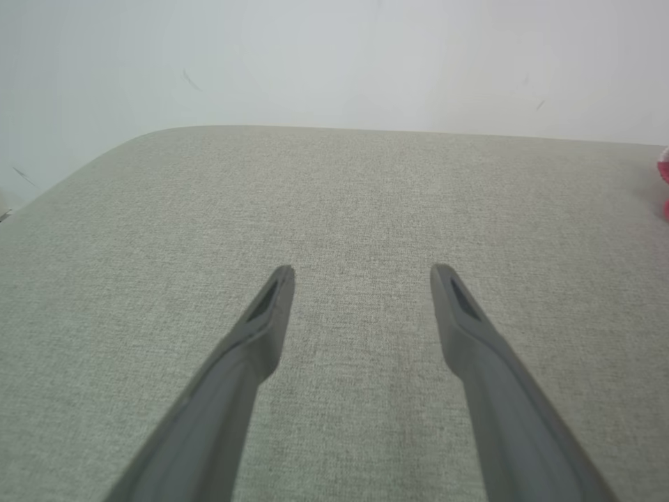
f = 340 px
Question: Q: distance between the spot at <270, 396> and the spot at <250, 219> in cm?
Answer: about 14.2 centimeters

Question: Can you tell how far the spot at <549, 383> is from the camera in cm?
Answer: about 15.3 centimeters

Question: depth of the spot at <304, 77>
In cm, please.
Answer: about 58.1 centimeters

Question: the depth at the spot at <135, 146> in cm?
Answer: about 42.7 centimeters

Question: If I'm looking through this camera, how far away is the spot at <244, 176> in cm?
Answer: about 32.3 centimeters

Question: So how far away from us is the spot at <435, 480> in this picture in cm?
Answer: about 13.1 centimeters

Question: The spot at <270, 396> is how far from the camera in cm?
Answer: about 16.1 centimeters

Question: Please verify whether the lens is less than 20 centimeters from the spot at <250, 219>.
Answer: no

